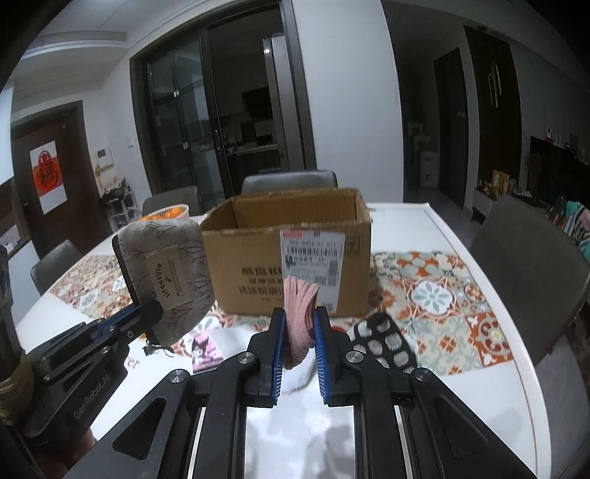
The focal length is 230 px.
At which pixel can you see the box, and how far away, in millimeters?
(258, 269), 289 millimeters

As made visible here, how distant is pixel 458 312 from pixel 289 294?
0.998 feet

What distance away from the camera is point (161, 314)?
145 mm

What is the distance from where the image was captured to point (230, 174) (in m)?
1.708

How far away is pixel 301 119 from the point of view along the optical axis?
1282mm

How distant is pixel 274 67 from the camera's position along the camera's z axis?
1.273 metres

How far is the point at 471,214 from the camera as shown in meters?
2.016

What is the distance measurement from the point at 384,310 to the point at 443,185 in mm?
3445

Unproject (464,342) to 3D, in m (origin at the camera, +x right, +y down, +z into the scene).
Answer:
(0.228, 0.122, 0.233)

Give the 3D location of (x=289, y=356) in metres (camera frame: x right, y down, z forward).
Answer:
(-0.004, 0.049, 0.101)

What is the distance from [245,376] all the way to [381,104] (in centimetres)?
153.0

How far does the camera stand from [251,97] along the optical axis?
2988 millimetres

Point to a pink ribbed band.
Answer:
[299, 317]

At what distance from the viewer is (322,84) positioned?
1126 mm

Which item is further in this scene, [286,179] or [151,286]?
[286,179]

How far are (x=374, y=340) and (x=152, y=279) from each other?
8.56 inches

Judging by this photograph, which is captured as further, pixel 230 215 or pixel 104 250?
pixel 104 250

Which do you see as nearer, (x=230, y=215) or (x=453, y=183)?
(x=230, y=215)

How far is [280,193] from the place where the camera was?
380 millimetres

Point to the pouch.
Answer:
[168,284]
